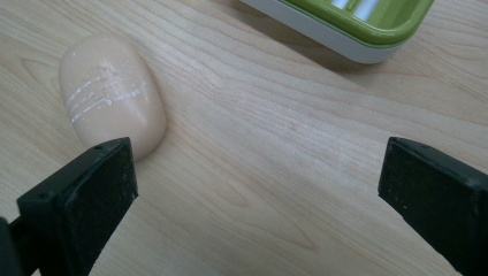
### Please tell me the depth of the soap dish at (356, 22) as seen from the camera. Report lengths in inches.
About 5.4 inches

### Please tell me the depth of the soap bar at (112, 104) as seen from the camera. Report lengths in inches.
About 5.8 inches

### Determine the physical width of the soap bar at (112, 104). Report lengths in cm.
About 5.6 centimetres

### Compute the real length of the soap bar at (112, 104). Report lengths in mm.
About 87 millimetres

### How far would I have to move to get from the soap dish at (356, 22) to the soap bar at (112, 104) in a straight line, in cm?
About 14.7 centimetres

